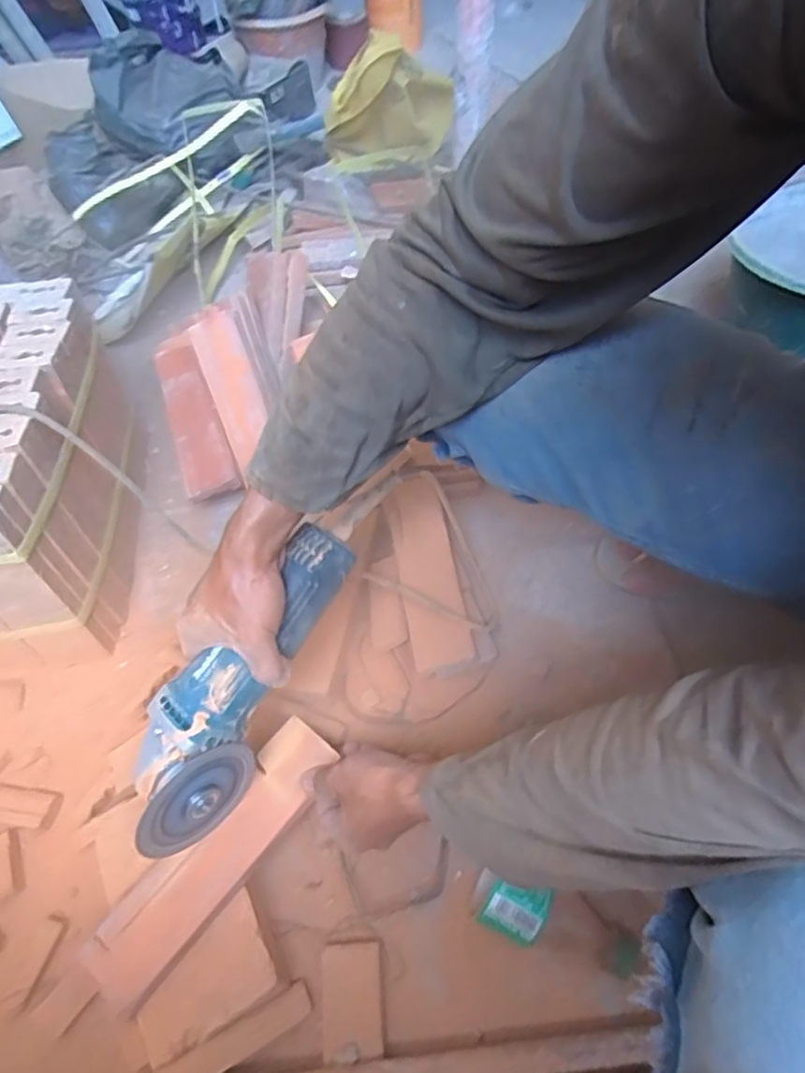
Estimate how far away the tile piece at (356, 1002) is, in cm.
49.2
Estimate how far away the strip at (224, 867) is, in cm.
50.9
